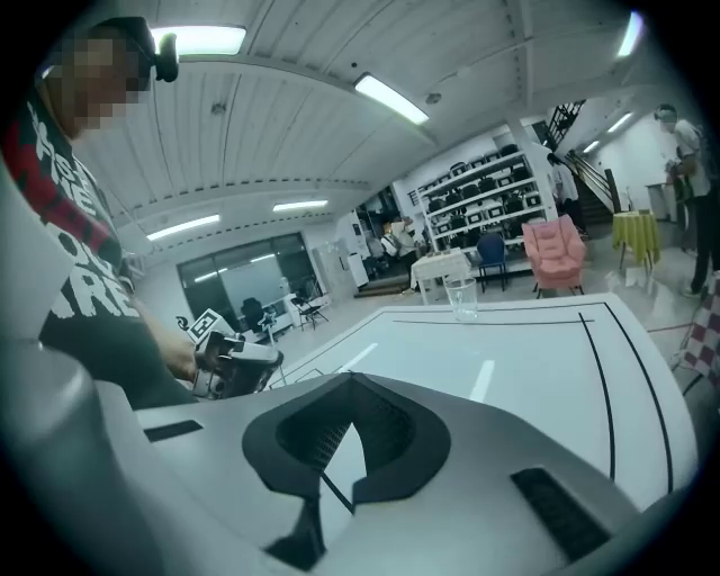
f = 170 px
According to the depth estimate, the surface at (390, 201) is 18.1ft from the camera.
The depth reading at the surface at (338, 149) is 7.5ft.
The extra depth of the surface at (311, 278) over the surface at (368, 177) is 4.7ft.
